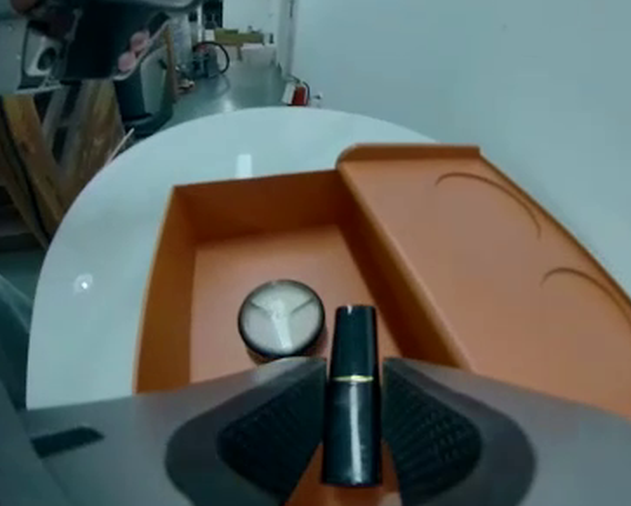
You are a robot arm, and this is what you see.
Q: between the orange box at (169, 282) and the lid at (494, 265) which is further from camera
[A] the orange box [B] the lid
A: A
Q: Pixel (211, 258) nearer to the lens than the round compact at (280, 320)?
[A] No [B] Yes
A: A
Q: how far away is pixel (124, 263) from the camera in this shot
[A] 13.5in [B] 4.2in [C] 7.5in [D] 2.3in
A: C
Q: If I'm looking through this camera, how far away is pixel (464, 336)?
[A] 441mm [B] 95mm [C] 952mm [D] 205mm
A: B
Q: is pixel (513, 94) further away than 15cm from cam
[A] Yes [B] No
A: A
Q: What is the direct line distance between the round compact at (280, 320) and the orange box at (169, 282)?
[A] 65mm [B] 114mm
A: A
